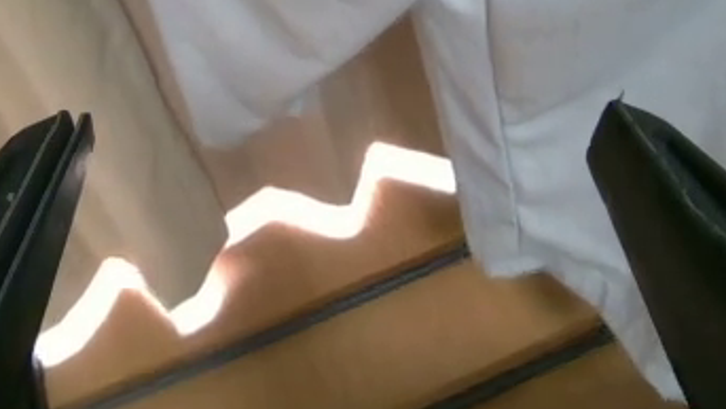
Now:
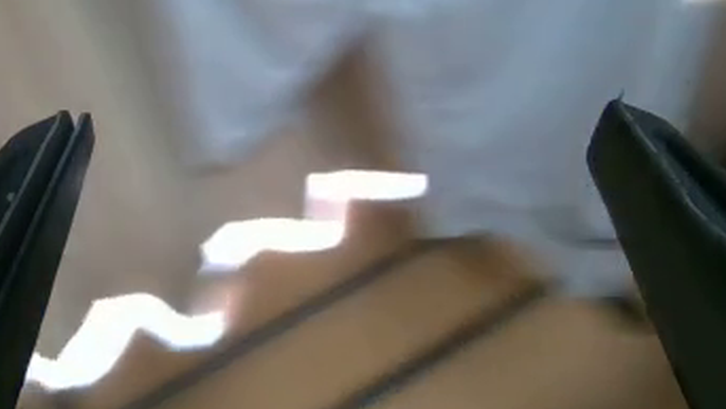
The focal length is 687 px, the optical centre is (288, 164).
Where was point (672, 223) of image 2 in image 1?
on the gripper
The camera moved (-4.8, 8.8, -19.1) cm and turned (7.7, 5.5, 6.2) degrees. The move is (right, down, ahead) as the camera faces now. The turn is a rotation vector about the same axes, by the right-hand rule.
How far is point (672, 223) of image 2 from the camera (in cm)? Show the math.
Same point in image 1: it moves with the camera, so can't triangulate
Depth ~ 11.3 cm
